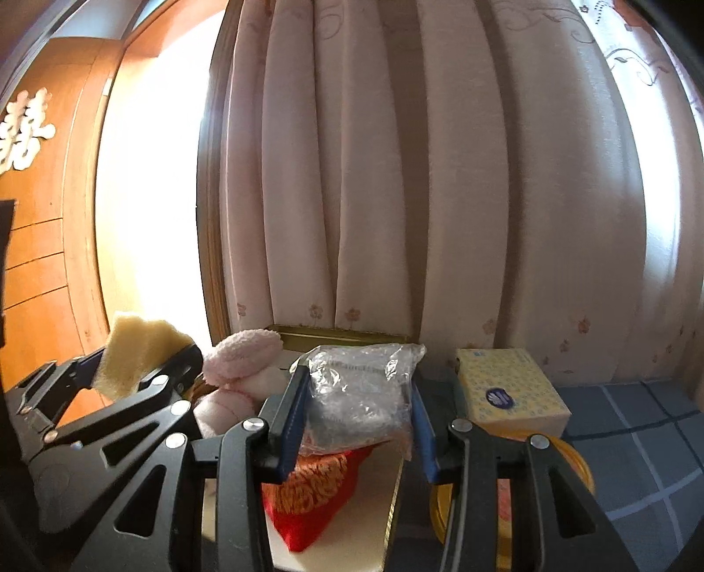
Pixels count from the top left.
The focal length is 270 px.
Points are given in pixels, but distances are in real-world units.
The spot at pixel [291, 268] and the spot at pixel [511, 214] are 261 mm apart.
The spot at pixel [419, 122] is at a depth of 235 mm.
The spot at pixel [472, 232] is at a depth of 250 mm.
